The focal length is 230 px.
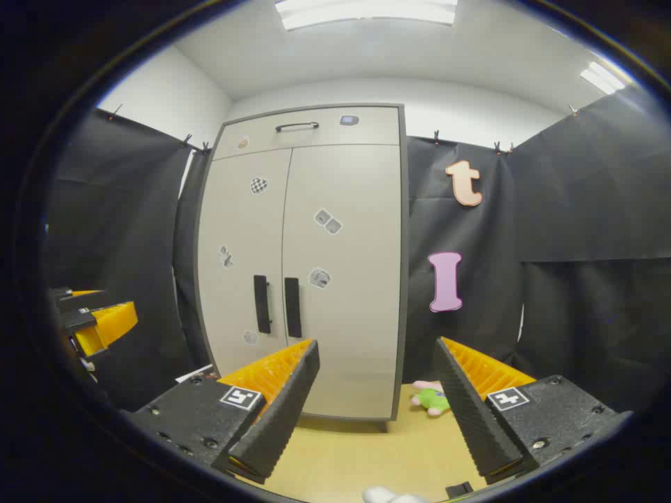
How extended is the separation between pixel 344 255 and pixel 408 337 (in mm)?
738

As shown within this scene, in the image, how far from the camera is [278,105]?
133.5 cm

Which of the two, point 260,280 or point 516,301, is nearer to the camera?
point 260,280

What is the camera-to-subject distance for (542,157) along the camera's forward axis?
2.126 ft

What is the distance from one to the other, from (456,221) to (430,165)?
36.4cm

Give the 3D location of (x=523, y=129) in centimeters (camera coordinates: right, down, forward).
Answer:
(125.9, -102.5, 93.2)

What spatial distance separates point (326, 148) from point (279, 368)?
515 mm

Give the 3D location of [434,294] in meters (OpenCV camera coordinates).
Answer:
(0.453, 0.228, 0.947)

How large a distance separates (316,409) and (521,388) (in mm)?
612

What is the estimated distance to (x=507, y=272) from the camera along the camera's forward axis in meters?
0.89

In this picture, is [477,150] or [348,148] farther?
[477,150]

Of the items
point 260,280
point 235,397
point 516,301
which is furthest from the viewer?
point 516,301

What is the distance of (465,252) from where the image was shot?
0.94 metres

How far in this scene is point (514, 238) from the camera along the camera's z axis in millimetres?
892

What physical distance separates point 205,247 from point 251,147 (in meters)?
0.32

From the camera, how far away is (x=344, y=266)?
458mm

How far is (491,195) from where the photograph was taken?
0.93 m

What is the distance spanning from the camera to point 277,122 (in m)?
0.52

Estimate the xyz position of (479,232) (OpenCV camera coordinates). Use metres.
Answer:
(0.693, -0.113, 0.928)

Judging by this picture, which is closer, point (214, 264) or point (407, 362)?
point (214, 264)

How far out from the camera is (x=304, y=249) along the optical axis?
0.47 m

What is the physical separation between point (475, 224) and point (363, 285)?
32.18 inches

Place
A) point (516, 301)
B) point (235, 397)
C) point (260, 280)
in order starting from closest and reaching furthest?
point (235, 397)
point (260, 280)
point (516, 301)
